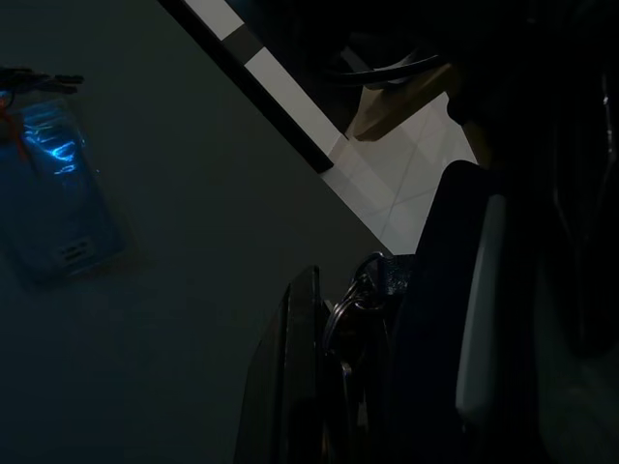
The scene depth at the surface at [298, 302] is 0.089 m.
The scene depth at the surface at [276, 399] is 0.069 m.
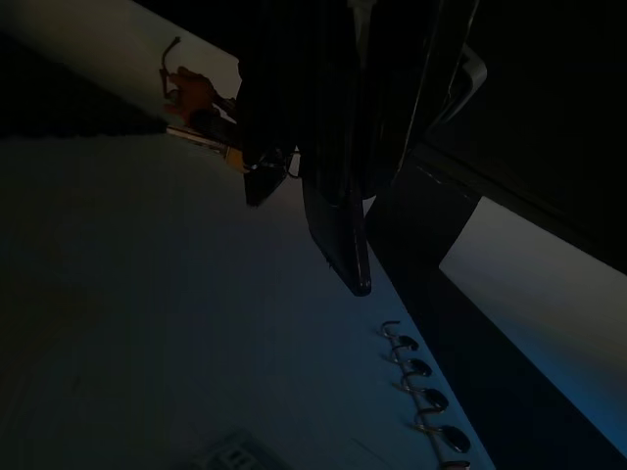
The scene depth at the surface at [441, 109] is 0.078 m.
The scene depth at the surface at [452, 202] is 0.956 m.
